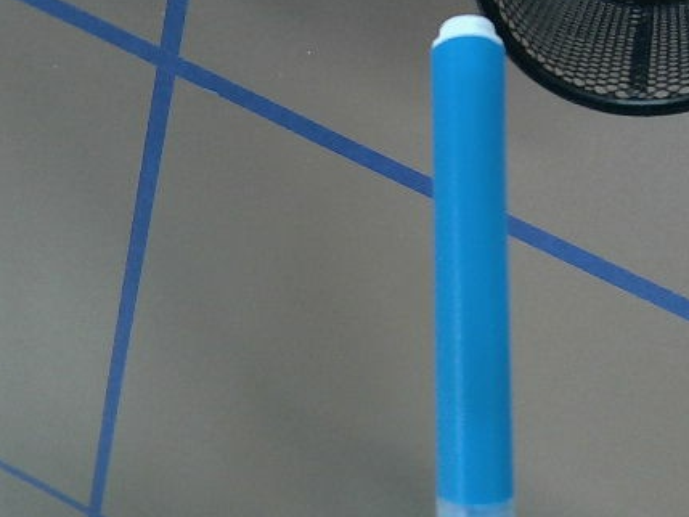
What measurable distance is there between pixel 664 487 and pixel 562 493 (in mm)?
55

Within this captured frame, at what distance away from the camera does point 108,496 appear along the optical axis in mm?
591

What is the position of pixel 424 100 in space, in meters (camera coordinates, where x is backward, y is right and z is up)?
(-0.317, 0.035, 0.069)

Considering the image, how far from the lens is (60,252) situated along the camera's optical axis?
458 mm

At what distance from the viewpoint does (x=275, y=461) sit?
49.3cm

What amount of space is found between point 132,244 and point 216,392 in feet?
0.358

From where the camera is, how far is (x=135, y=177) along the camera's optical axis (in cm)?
40.3

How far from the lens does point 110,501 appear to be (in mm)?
594

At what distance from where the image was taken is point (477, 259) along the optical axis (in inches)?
5.32

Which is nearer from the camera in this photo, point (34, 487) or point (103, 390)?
point (103, 390)

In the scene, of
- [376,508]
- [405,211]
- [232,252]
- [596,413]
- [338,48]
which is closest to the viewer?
[338,48]

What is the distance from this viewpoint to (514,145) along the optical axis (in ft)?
1.026

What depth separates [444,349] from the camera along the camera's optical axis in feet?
0.458

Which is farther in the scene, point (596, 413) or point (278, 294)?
point (278, 294)

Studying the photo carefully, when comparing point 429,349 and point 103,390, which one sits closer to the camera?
point 429,349

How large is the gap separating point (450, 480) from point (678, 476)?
291 mm

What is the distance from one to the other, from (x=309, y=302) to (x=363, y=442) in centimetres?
10.2

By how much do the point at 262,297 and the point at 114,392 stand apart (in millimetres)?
159

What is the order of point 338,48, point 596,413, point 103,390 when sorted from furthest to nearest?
point 103,390
point 596,413
point 338,48

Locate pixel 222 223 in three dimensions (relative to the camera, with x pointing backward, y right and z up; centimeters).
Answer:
(-39.9, -6.4, 1.9)

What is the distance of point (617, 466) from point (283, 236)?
213 mm

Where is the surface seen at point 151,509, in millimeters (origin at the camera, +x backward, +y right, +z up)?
(-578, -142, -186)

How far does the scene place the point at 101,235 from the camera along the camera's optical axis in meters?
0.437
